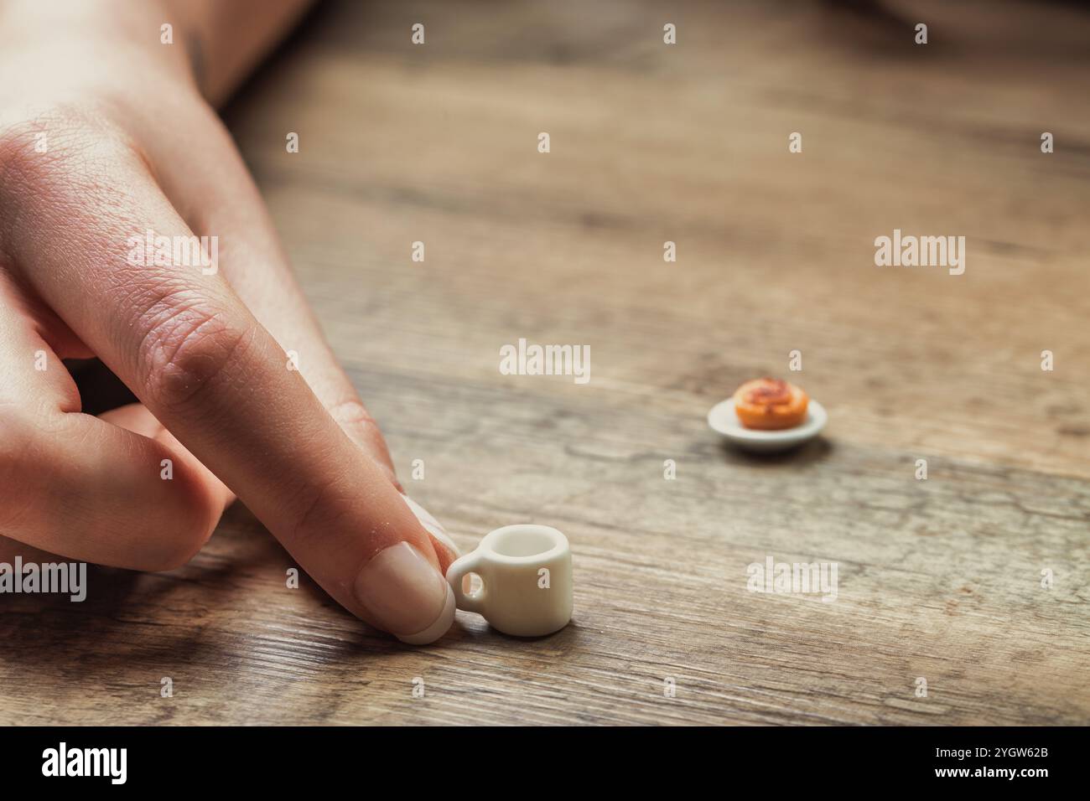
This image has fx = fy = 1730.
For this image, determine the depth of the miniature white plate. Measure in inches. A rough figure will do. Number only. 11
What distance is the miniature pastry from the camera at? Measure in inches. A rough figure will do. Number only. 11
